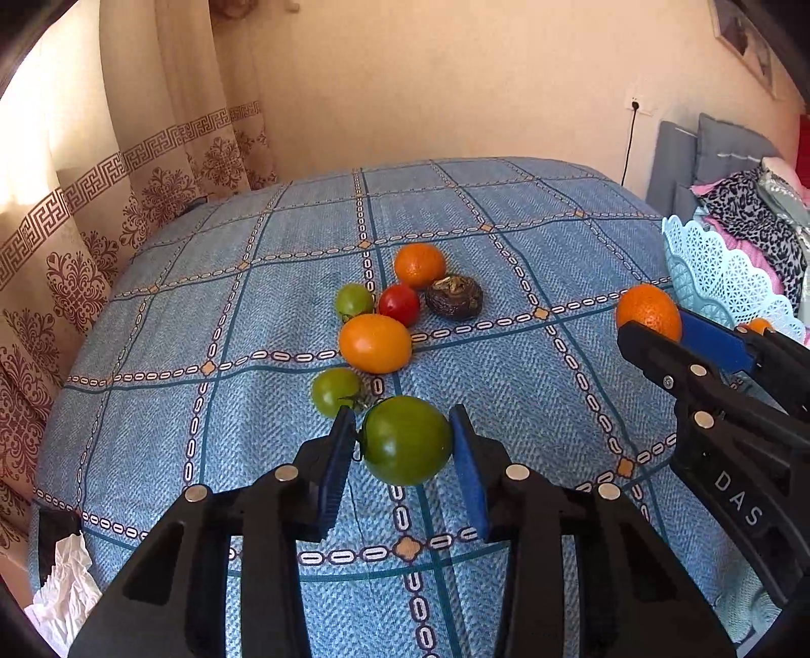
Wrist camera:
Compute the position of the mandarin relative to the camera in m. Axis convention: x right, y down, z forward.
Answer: (0.013, -0.052, 0.228)
